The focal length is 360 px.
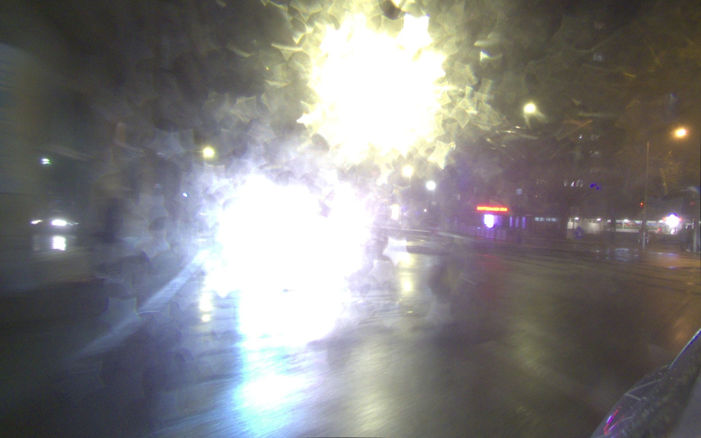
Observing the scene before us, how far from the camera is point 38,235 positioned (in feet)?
20.9

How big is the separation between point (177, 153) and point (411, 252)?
1348 centimetres

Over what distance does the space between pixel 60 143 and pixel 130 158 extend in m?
4.61

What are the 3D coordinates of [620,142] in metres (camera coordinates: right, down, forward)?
(33.56, -8.51, 44.28)

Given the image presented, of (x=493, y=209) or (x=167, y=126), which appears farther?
(x=493, y=209)

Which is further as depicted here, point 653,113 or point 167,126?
point 653,113

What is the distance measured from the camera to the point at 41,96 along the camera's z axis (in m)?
6.23

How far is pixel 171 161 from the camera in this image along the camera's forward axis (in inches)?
725

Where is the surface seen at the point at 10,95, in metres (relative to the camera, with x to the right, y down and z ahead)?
(-5.17, -1.77, 5.59)

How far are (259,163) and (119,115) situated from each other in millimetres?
27152

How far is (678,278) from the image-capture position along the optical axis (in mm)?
9494

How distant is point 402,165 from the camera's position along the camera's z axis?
60.7m

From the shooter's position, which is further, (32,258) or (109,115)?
(109,115)

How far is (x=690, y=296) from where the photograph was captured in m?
7.13

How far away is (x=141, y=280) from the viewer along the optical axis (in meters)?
7.65

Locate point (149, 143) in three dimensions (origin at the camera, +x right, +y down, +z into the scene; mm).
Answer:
(-7042, -2448, 12985)

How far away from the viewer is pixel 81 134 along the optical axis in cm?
865

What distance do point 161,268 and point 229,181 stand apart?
32322 mm

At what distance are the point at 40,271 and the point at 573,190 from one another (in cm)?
6194

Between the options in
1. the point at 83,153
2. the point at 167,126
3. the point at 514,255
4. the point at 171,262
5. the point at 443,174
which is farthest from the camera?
the point at 443,174

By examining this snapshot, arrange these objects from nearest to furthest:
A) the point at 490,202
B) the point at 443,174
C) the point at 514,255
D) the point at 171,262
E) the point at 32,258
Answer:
the point at 32,258 < the point at 171,262 < the point at 514,255 < the point at 490,202 < the point at 443,174

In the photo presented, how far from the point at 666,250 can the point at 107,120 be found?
29409mm

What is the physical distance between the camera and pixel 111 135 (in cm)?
949
